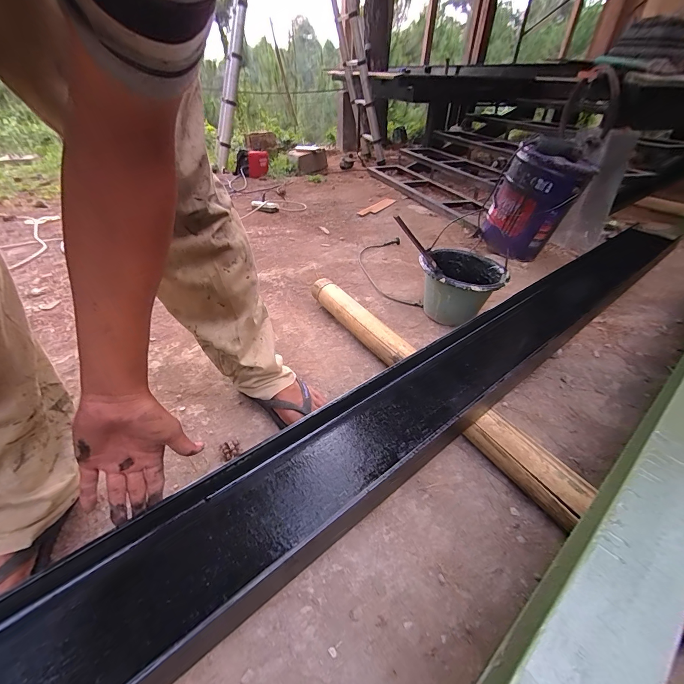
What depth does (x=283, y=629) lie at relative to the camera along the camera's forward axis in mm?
430

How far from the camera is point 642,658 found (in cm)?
26.9

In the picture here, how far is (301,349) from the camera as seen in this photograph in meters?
0.896

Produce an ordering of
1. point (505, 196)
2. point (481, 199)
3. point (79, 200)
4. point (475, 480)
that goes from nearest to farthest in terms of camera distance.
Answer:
point (79, 200) → point (475, 480) → point (505, 196) → point (481, 199)

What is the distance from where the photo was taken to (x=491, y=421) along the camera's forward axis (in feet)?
2.120

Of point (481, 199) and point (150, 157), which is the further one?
point (481, 199)

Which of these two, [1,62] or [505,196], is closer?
[1,62]

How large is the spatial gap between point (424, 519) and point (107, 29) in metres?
0.645

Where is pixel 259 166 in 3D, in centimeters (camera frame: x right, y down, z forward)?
(-60.7, -128.5, 250.1)

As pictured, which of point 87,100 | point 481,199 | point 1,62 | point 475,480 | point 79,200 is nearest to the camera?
point 87,100

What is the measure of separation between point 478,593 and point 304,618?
23.9 cm

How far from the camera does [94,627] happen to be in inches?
13.72

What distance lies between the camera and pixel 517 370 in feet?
2.154

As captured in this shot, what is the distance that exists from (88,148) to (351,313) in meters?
0.686

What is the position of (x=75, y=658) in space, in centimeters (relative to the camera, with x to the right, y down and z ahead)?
(-25.9, 30.7, 33.2)

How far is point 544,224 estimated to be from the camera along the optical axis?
128.3 centimetres

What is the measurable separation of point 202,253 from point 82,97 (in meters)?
0.270

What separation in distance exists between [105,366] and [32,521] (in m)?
0.289

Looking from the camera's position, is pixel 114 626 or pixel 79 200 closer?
pixel 79 200

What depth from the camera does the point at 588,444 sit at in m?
0.718

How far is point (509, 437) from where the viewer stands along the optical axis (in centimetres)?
62.1

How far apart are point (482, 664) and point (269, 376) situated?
51.2 cm

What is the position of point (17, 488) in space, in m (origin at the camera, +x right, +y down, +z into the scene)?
(-0.433, 0.196, 0.457)
